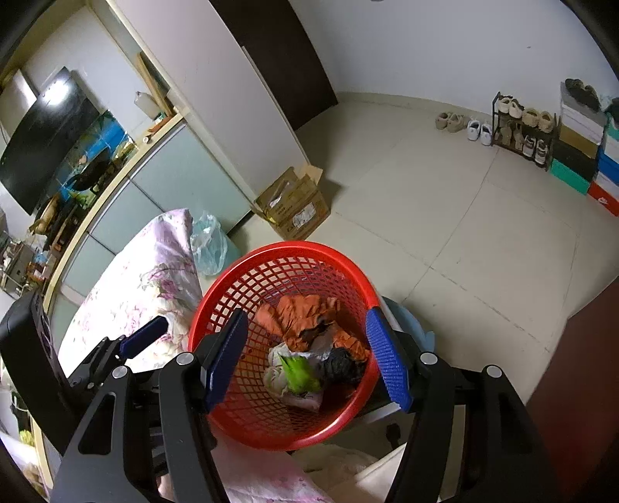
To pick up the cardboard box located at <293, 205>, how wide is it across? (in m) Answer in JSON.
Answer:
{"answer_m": 0.300}
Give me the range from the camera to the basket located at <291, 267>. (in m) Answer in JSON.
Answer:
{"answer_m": 0.272}
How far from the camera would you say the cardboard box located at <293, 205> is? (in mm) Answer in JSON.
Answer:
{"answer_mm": 1029}
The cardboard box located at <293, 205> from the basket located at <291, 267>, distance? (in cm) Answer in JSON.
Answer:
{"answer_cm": 79.2}
